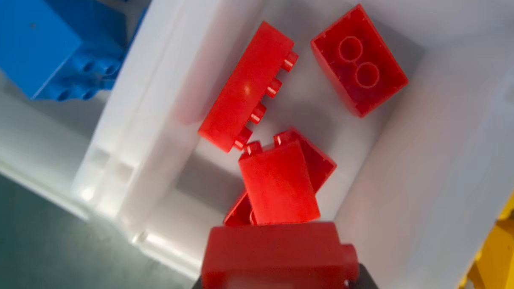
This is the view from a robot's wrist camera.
Along the viewing direction, how far away is the blue brick at x=54, y=39? Tell me briefly.
Roughly 11.4 centimetres.
Let me know the depth of the small red studded plastic brick at x=365, y=74. Tell me briefly.
Estimated at 15.7 centimetres.
how wide the small red studded plastic brick at x=365, y=74 is? Tell me briefly.
Probably around 3.4 centimetres.
